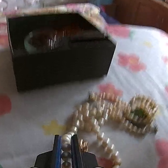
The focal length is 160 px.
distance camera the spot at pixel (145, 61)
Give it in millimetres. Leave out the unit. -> 294
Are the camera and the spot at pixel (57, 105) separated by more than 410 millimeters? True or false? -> false
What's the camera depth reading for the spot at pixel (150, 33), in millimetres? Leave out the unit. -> 422
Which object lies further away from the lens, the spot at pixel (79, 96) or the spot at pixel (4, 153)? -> spot at pixel (79, 96)
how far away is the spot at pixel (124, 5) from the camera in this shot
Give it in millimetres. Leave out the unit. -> 1691
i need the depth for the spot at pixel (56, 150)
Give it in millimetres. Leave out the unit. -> 95
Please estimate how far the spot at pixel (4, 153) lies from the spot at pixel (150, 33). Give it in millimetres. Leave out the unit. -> 446
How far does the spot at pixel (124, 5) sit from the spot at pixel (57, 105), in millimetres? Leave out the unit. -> 1844
